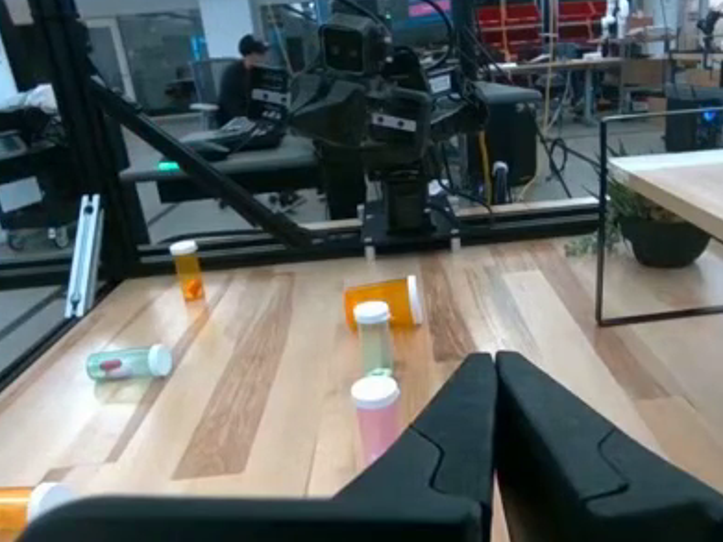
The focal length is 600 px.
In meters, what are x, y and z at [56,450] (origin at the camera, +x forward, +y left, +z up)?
(0.448, 0.211, -0.126)

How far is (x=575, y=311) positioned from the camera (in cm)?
54.3

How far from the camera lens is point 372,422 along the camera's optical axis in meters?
0.346

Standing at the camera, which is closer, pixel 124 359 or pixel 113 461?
pixel 113 461

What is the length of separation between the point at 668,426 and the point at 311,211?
0.914 metres

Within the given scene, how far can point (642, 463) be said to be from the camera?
0.062 metres

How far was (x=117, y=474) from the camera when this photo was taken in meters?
0.411

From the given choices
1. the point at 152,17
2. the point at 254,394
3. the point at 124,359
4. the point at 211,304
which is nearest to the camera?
the point at 254,394

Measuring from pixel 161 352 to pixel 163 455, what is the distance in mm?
128

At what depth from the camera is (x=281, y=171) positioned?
3.762 ft

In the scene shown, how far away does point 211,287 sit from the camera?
726mm

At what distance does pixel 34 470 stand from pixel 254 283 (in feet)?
1.080

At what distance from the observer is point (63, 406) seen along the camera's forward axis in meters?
0.507

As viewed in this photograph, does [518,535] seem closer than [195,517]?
No

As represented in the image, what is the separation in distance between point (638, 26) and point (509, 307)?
14.870 feet

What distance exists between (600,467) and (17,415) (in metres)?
0.539

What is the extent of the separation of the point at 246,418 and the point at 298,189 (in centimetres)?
76.7

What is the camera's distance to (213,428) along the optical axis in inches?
17.54

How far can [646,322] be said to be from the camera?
0.505 meters

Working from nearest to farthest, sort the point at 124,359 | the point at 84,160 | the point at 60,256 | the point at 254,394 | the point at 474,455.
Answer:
the point at 474,455 < the point at 254,394 < the point at 124,359 < the point at 84,160 < the point at 60,256

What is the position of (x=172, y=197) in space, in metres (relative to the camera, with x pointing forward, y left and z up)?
(1.202, 0.354, 0.141)

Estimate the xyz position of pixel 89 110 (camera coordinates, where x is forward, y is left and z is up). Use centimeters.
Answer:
(72.3, 30.5, 18.3)

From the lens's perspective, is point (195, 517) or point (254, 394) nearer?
point (195, 517)
